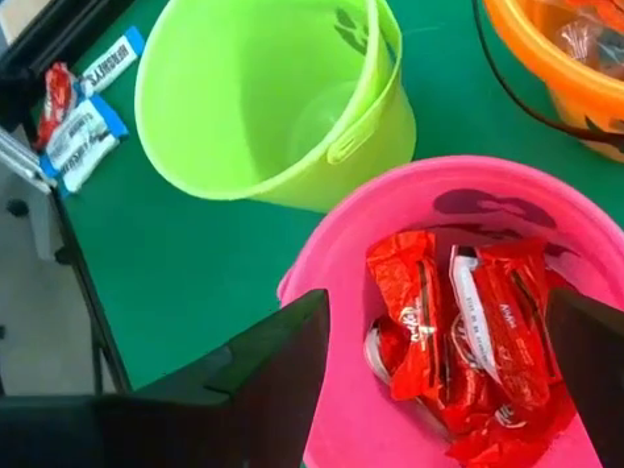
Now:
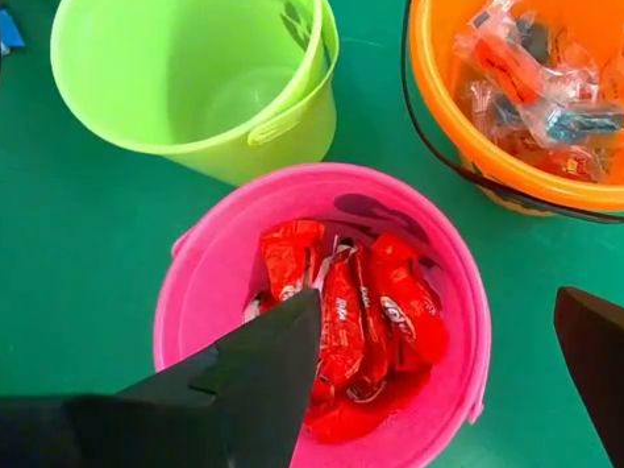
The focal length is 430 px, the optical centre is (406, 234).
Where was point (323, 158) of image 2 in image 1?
[410, 160]
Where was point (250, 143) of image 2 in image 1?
[331, 162]
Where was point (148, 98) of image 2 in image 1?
[231, 146]
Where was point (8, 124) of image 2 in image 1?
[132, 204]
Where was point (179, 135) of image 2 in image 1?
[264, 174]
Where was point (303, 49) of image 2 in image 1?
[363, 53]
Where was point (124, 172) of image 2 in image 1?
[228, 223]
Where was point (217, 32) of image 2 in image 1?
[280, 64]
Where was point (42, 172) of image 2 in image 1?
[164, 240]
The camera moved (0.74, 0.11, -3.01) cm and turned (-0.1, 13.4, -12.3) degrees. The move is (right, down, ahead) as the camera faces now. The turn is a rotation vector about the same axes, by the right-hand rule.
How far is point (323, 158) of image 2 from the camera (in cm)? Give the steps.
Match in image 1: (410, 160)
Lens distortion: small
With the camera's turn undone = (410, 160) rotated by (0.1, -13.4, 12.3) degrees = (325, 149)
Disparity in y = 149 − 158 = -9 px, too small to triangulate
Depth ≈ 32.9 cm
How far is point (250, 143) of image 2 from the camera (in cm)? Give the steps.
Match in image 1: (331, 162)
Lens distortion: small
With the camera's turn undone = (331, 162) rotated by (0.1, -13.4, 12.3) degrees = (241, 130)
Disparity in y = 130 − 143 = -13 px
Pixels from centre = 130 − 234 = -104 px
Depth = (focal length × move down − pixels from centre × move ahead) ÷ disparity = (430 × 0.11 − (-104) × (-3.01)) ÷ (-13) = (47.3 − 313.04) ÷ (-13) = -265.74 ÷ (-13) = 20.4 cm
